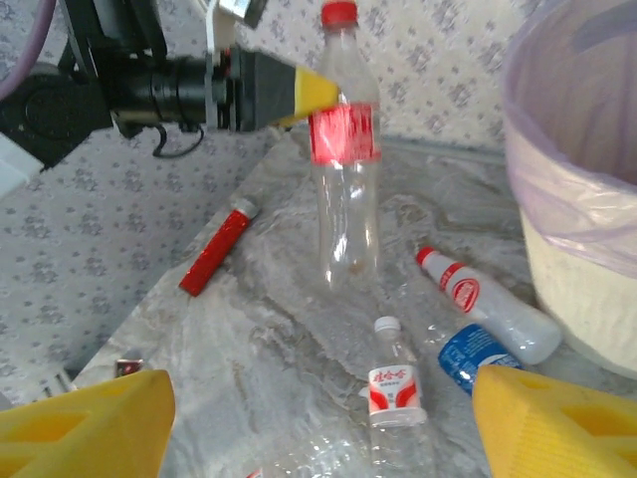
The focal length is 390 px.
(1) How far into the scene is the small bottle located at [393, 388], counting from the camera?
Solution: 42.4 cm.
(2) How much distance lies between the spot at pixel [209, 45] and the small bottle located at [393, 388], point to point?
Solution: 37.8 cm.
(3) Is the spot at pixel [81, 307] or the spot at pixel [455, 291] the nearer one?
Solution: The spot at pixel [455, 291].
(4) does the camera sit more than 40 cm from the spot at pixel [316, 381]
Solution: Yes.
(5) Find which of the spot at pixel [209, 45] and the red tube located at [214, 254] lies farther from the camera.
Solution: The red tube located at [214, 254].
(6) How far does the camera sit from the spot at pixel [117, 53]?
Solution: 31.2 cm.
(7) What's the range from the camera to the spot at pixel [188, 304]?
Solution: 73.4 cm.
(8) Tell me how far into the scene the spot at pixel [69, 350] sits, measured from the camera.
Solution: 77.6 cm.
